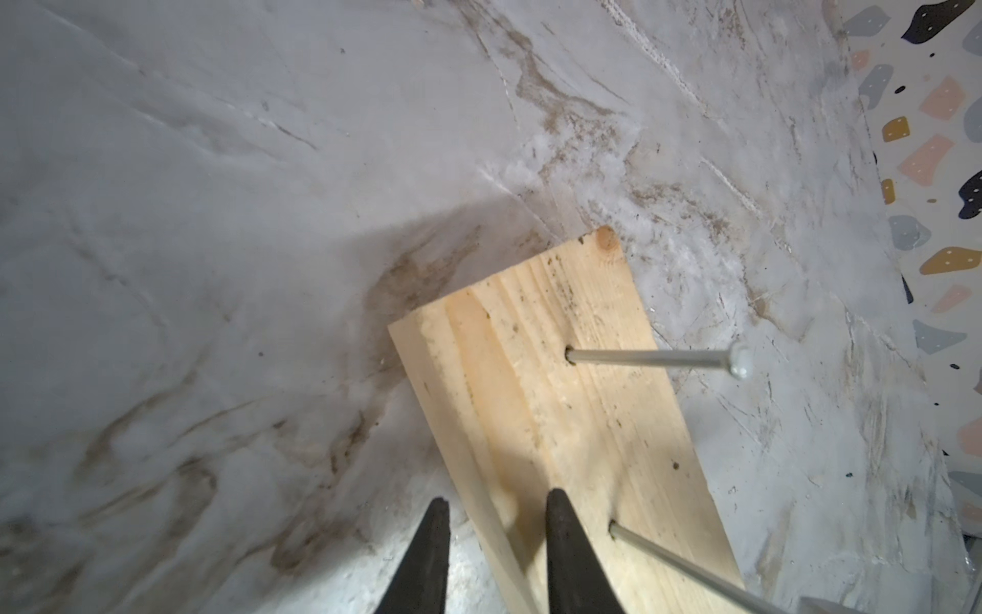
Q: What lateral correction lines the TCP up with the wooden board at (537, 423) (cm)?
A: Best guess: 1.5 centimeters right.
